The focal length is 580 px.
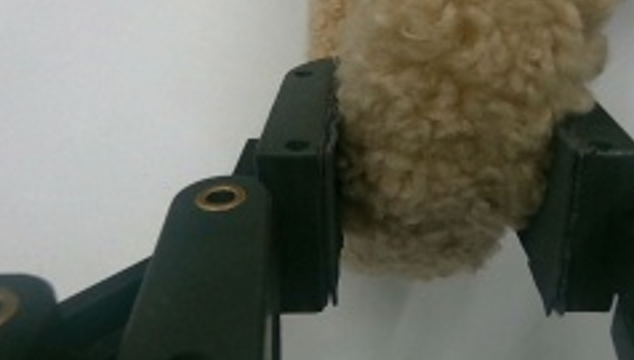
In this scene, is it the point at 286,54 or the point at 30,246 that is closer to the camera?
the point at 30,246

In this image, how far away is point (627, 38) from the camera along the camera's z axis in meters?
0.174

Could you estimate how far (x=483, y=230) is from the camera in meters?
0.092

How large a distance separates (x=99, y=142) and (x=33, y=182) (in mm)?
21

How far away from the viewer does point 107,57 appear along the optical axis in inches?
8.11

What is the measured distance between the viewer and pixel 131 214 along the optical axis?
0.171 metres

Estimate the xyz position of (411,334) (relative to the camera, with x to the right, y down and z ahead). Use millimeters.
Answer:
(23, 37, 140)

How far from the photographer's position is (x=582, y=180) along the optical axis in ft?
0.252

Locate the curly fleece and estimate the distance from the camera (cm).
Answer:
(472, 14), 7.7 cm

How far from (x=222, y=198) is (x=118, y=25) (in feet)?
0.513

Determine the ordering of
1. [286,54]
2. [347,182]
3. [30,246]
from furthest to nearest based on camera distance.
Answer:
[286,54]
[30,246]
[347,182]

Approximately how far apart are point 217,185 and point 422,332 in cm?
7.9

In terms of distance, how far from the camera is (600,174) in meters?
0.076

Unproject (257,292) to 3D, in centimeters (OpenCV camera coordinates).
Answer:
(-0.6, 1.2, 6.3)

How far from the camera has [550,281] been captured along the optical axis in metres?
0.086

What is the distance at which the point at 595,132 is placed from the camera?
80 mm

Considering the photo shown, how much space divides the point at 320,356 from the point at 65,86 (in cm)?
12.7

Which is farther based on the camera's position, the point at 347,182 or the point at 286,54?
the point at 286,54
